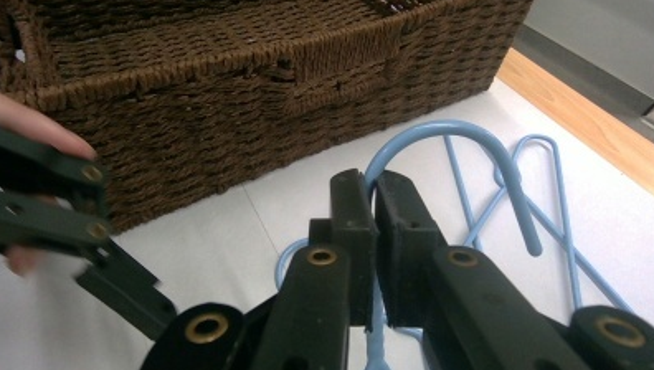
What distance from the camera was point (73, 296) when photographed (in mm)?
224

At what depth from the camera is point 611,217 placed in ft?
0.917

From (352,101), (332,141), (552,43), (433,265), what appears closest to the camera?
(433,265)

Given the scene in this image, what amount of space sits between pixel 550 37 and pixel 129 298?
1831 mm

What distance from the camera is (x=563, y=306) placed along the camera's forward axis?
9.24 inches

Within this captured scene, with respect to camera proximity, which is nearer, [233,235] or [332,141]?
[233,235]

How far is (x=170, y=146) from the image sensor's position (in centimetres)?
22.3

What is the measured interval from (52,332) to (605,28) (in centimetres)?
177.8

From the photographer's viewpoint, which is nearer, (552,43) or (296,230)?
(296,230)

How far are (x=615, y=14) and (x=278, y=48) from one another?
1.620 m

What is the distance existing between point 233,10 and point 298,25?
0.273 feet

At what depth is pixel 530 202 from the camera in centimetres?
28.1

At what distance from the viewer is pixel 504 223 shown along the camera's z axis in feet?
0.891

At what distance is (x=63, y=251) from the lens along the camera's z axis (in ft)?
0.408

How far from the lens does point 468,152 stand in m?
0.314

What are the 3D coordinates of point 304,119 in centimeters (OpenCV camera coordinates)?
(-1.7, -4.9, 27.1)

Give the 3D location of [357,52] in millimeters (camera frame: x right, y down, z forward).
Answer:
(20, -87, 235)

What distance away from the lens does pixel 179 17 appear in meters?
0.410

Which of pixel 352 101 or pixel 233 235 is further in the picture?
pixel 352 101

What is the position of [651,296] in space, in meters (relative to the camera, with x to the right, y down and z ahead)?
(0.223, 0.077, 0.241)

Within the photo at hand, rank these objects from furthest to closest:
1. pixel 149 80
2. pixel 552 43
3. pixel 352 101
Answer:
pixel 552 43 > pixel 352 101 > pixel 149 80

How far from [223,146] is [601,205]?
0.300 meters

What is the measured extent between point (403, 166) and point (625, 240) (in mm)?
176
